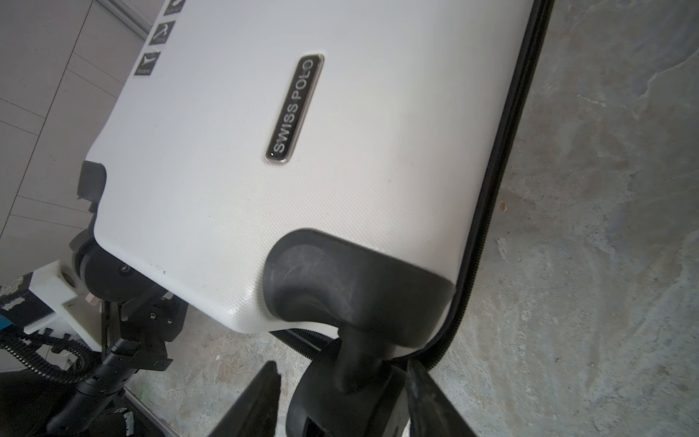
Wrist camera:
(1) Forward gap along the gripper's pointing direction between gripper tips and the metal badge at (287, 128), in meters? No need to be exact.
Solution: 0.07 m along the approach axis.
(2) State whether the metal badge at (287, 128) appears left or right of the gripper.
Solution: left
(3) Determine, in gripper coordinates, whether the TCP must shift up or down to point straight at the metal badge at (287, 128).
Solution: Move the gripper up.
